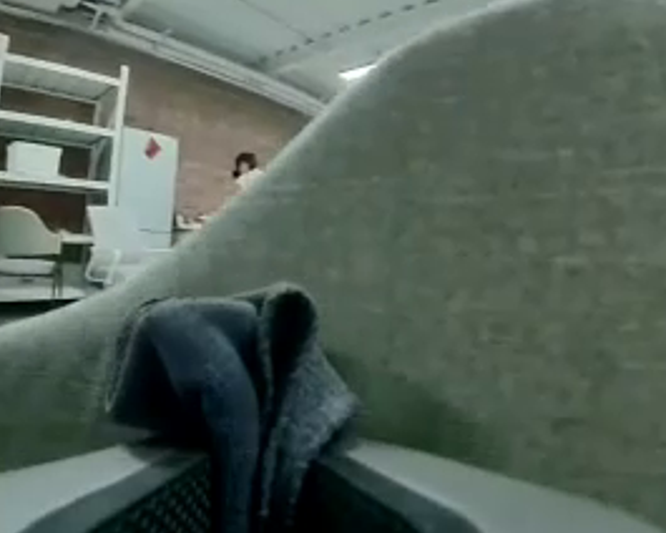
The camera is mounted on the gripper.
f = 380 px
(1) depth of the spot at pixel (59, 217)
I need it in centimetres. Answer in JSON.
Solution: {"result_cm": 268.4}
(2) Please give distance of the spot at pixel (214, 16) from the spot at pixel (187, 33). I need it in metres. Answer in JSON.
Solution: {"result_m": 0.492}
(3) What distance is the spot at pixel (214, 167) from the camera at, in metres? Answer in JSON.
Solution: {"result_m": 4.125}
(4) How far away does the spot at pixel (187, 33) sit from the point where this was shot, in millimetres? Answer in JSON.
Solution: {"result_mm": 3503}
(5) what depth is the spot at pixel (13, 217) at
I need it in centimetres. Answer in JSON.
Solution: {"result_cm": 159.9}
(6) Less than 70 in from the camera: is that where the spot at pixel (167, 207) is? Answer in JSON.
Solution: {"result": false}
